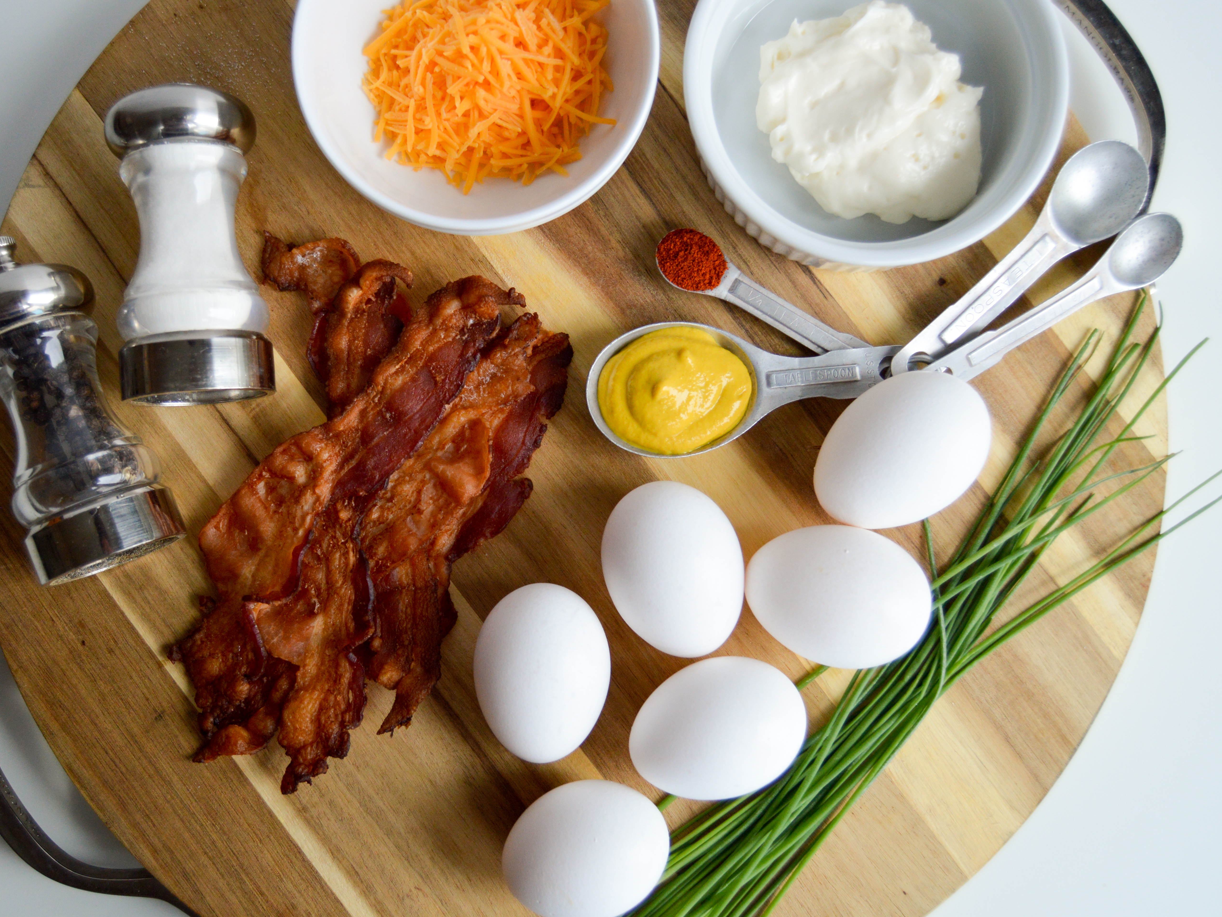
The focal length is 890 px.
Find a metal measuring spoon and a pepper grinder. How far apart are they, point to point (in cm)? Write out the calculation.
Metal measuring spoon: pixel (765, 378), depth ≈ 28.6 cm
Pepper grinder: pixel (62, 420), depth ≈ 27.2 cm
Offset across the image ≈ 22.0 cm
Depth offset = 28.6 - 27.2 = 1.4 cm
Straight-line distance = sqrt(offset across the image^2 + depth offset^2) = sqrt(22.0^2 + 1.4^2) = 22.0 cm
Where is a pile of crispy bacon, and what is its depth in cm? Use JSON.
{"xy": [368, 507], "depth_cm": 28.8}
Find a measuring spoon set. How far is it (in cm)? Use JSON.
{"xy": [957, 328], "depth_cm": 28.8}
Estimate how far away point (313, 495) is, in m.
0.282
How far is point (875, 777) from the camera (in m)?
0.288
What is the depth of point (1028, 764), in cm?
29.3
